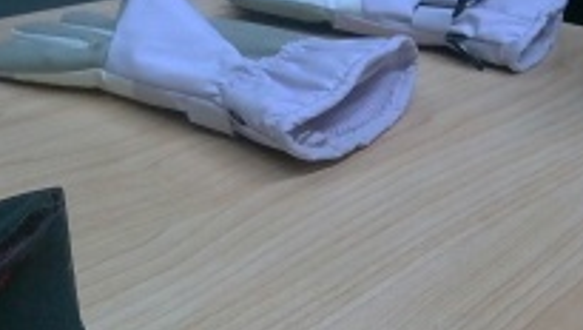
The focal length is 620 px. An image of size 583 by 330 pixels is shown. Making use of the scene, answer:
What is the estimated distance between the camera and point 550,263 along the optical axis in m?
0.21

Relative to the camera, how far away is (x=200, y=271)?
213mm

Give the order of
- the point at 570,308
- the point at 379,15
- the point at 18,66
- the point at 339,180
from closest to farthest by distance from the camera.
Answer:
1. the point at 570,308
2. the point at 339,180
3. the point at 18,66
4. the point at 379,15

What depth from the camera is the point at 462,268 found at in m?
0.21

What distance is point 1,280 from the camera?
2.81 inches

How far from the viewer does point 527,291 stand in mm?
199

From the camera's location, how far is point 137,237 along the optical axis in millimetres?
231

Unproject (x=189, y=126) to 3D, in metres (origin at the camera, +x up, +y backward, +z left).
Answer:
(0.019, -0.318, 0.052)

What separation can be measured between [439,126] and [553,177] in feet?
0.22

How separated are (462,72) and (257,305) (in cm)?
24.4

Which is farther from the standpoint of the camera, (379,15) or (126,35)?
(379,15)

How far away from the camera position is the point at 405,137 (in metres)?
0.30

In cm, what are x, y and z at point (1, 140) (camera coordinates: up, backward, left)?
(1.1, -30.5, 14.0)

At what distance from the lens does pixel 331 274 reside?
21.0 centimetres

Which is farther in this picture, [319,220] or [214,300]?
[319,220]

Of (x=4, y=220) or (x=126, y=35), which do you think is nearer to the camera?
(x=4, y=220)

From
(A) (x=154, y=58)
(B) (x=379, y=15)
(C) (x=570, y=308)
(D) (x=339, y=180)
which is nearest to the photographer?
(C) (x=570, y=308)

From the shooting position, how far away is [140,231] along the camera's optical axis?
0.23 metres

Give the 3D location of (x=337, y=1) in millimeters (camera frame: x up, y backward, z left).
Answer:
(113, -433, -32)

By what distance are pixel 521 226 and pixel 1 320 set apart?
203 millimetres

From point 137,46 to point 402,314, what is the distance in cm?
20.8

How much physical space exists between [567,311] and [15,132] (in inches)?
10.38
